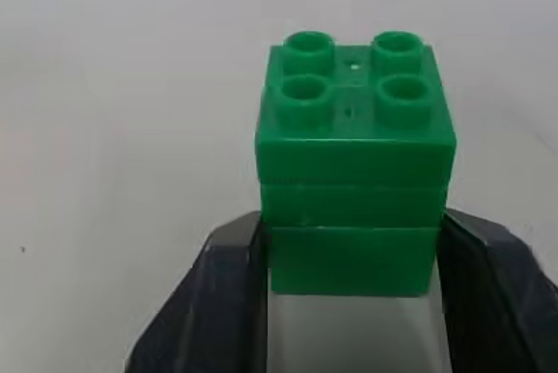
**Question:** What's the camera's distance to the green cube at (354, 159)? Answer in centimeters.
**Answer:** 8.8 centimeters from the camera.

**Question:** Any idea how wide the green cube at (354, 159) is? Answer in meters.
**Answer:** Maybe 0.031 meters.

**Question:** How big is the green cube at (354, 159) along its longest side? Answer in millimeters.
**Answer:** Probably 47 millimeters.

